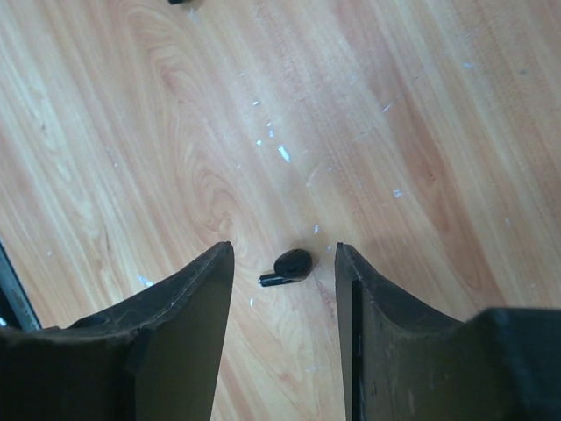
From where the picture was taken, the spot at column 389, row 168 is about 16.0 centimetres away.
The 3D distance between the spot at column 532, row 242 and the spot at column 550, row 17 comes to 8.3 centimetres.
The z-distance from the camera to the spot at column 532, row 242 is 14.5 centimetres.
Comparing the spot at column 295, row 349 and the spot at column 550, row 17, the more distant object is the spot at column 295, row 349.
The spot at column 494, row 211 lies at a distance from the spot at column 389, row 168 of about 4.5 centimetres.
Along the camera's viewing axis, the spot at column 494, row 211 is 14.8 centimetres out.
